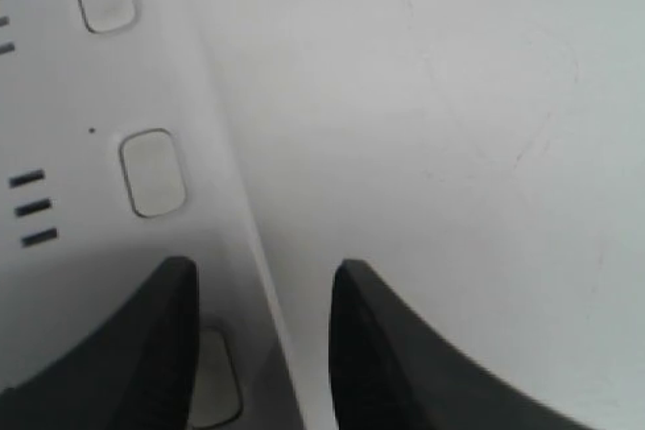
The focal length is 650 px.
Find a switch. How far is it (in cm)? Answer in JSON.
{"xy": [218, 379], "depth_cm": 12.1}
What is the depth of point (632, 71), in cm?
14.6
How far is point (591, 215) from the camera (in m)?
0.142
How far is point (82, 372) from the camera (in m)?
0.077
